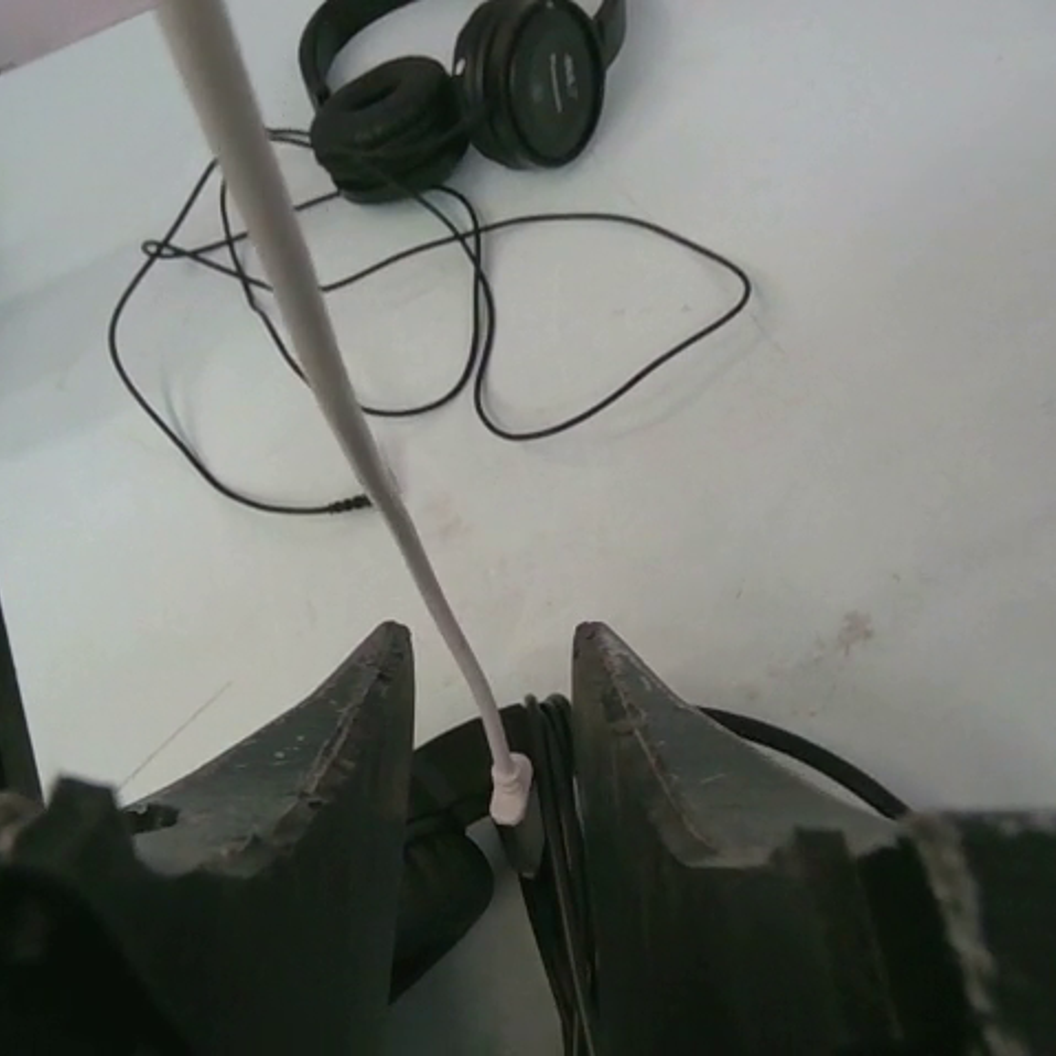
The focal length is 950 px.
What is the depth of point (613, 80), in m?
0.45
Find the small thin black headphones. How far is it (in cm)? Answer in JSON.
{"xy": [514, 104], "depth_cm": 38.3}
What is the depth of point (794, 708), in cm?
29.7
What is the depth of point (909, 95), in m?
0.41
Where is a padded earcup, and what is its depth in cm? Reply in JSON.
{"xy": [384, 131], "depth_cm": 39.0}
